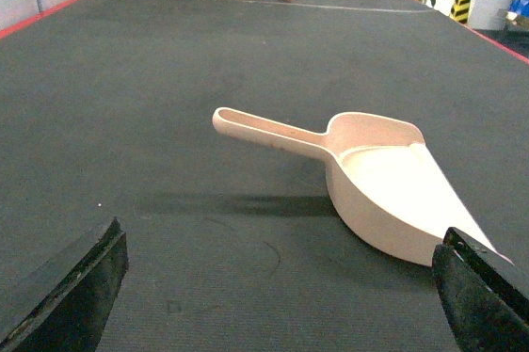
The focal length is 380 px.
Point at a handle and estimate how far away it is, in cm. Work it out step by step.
Pixel: (233, 123)
Endpoints: (212, 117), (326, 149)
Size in pixels = √((326 − 212)² + (149 − 117)²) = 118 px
Actual size ≈ 12.0 cm
Distance = focal length × actual size / size in pixels = 380 × 12.0 / 118 = 38.6 cm
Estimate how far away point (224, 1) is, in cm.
138.2
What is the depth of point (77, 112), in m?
0.593
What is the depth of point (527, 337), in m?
0.070
